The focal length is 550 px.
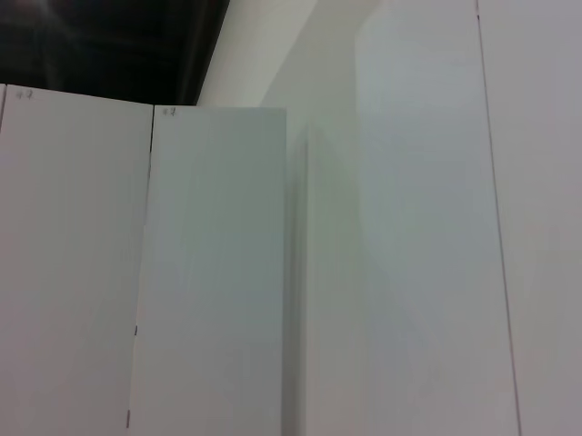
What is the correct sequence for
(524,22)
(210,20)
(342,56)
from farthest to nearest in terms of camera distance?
(210,20) > (342,56) > (524,22)

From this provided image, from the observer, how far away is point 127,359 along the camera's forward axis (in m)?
1.222

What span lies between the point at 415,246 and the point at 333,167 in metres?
0.364

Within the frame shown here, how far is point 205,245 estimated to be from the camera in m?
1.273

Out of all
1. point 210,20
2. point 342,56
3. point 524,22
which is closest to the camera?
point 524,22

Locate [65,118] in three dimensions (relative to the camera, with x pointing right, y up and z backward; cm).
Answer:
(-54.9, 24.0, -131.8)

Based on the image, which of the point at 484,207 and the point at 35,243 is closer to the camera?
the point at 484,207

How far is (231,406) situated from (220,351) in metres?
0.117

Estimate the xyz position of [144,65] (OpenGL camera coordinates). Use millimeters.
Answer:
(-1008, 1013, -3650)

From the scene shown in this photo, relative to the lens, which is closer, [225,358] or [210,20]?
[225,358]

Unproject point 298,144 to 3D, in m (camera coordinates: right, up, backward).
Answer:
(0.003, 0.179, -1.317)

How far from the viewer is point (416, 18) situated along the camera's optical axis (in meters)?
0.808

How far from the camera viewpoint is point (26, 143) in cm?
127.7

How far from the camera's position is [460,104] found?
69.1 cm

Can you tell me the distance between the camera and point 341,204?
102.6 cm

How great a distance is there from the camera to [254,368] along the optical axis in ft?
3.981

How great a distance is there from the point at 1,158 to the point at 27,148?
59mm

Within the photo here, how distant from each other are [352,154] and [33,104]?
31.55 inches

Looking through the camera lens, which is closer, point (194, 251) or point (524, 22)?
point (524, 22)

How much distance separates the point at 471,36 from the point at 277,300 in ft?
2.457

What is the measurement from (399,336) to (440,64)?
14.88 inches

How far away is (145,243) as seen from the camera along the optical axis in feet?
4.144

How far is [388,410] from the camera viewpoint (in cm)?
78.4
